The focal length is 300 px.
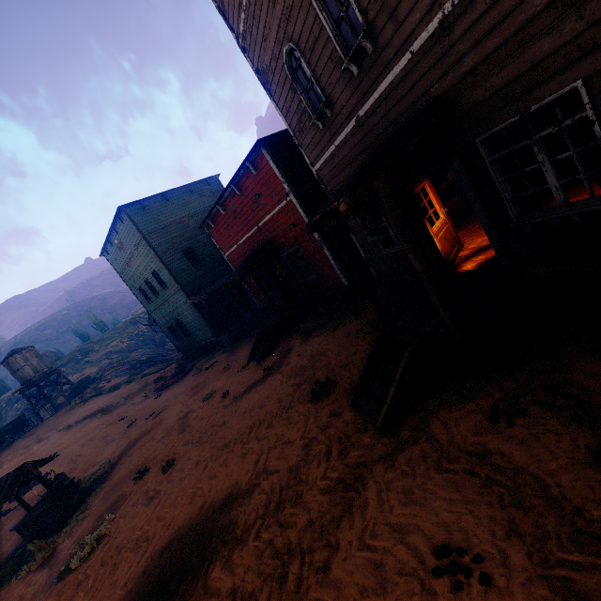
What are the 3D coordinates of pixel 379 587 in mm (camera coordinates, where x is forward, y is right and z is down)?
(3305, 873, 3155)

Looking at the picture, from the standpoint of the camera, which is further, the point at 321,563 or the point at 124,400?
the point at 124,400

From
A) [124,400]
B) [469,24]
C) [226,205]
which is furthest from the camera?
[124,400]

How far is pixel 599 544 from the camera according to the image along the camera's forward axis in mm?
2627

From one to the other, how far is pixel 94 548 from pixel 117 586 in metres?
2.33

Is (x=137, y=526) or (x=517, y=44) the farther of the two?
(x=137, y=526)

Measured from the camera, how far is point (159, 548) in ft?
19.7

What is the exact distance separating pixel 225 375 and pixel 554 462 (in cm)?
1272

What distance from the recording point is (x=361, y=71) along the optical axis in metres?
5.72

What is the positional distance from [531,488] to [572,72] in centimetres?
461

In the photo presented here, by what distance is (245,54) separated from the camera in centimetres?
870

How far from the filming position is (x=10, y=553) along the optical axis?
34.5 feet

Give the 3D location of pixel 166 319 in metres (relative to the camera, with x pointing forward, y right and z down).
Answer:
(24.28, -10.81, 1.56)

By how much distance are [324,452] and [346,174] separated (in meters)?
6.78

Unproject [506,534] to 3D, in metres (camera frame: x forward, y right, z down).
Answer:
(3.05, 2.09, 2.38)

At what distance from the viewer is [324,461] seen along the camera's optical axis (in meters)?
5.46

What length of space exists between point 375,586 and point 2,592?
11539 mm

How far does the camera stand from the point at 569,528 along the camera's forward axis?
283cm

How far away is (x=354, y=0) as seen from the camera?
4949 millimetres

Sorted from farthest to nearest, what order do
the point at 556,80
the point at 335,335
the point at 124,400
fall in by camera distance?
the point at 124,400, the point at 335,335, the point at 556,80

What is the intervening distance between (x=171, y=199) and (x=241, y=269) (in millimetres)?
11816

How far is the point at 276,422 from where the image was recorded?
772 cm
